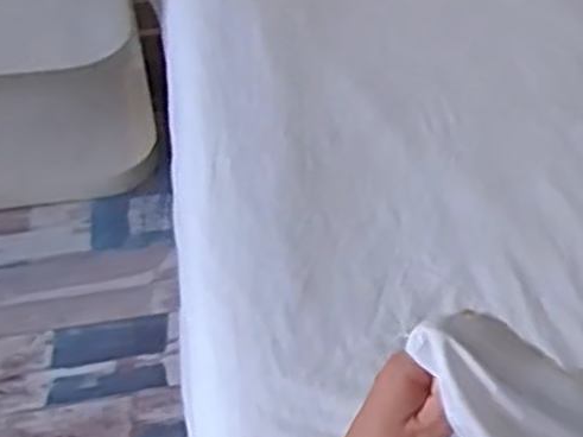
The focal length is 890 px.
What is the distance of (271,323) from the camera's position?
108.1cm

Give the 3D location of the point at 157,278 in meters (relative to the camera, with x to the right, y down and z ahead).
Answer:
(-0.255, 0.116, 1.757)

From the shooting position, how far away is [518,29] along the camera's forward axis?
55.42 inches

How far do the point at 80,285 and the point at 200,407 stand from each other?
0.77 meters

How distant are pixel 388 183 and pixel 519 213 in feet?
0.60

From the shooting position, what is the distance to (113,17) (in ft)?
5.47

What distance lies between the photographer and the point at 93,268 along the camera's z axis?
5.887 feet

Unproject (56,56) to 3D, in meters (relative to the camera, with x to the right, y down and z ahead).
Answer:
(-0.445, -0.312, 1.742)

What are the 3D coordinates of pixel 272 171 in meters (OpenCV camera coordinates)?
(-0.023, -0.065, 1.224)

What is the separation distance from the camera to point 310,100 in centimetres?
130.0

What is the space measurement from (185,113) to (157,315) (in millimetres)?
454

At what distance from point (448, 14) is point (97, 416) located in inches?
35.72

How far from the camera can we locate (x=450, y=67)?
133.7cm

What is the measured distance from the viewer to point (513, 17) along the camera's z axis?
56.32 inches

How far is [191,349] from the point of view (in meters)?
1.15

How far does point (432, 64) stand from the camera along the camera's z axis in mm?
1339
